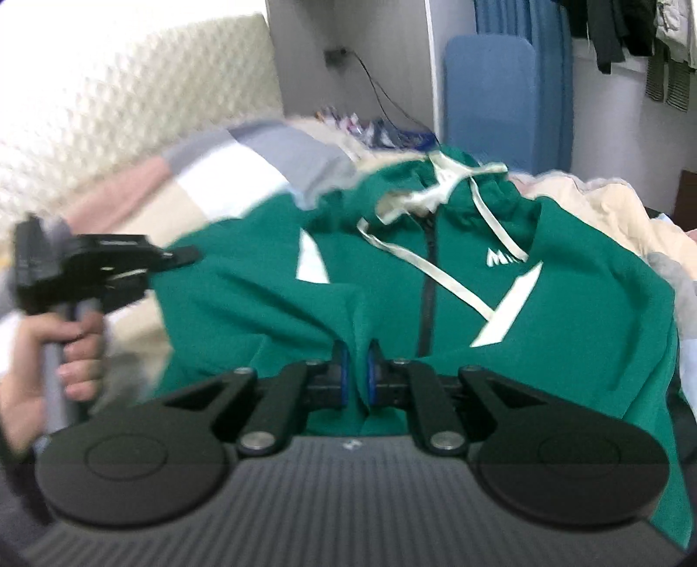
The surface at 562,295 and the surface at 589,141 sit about 206 centimeters from each other.
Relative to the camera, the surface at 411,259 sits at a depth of 40 centimeters.
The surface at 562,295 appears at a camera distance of 30 centimeters.
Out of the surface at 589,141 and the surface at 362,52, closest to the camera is the surface at 362,52.
